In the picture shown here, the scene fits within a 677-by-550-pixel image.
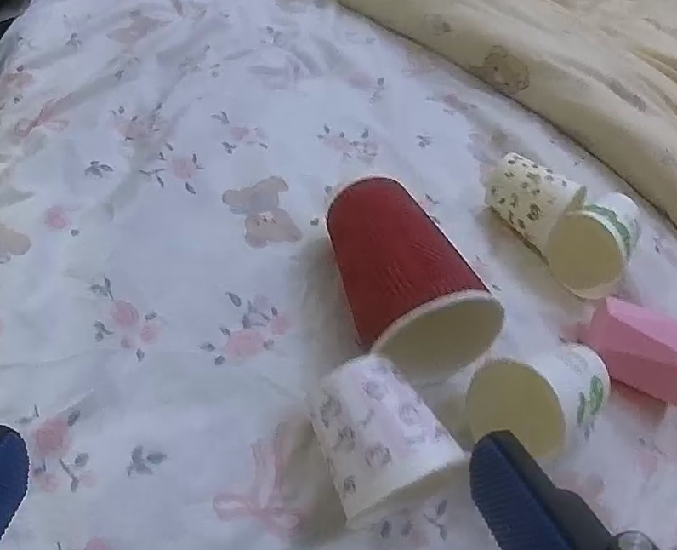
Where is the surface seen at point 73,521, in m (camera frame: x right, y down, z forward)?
(-0.125, 0.122, 0.211)

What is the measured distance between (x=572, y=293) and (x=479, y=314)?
0.552 ft

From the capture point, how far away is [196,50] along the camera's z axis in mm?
481

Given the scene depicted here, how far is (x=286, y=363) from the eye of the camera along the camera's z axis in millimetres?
307

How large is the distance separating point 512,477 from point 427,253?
20.2 centimetres

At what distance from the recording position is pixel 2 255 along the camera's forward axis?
0.279m

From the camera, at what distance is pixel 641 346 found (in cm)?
33.0

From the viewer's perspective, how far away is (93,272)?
0.300 metres

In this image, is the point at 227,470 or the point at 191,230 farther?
the point at 191,230

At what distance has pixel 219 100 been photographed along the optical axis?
17.36 inches

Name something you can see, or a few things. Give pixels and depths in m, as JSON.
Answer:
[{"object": "pink faceted cup", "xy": [648, 346], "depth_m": 0.328}, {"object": "flowered bedsheet", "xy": [116, 333], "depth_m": 0.284}, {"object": "red cup", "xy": [401, 269], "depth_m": 0.286}, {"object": "pink-patterned white cup", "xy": [376, 444], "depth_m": 0.232}]

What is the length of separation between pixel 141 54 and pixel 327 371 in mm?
360

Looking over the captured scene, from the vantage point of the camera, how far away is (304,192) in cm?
40.0

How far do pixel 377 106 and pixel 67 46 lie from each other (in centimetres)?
31.2

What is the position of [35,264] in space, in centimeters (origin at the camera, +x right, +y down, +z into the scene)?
(-18.6, -0.7, 28.5)

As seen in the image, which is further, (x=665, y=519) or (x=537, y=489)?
(x=665, y=519)

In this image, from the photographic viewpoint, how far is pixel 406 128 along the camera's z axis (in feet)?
1.603

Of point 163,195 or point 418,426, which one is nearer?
point 418,426
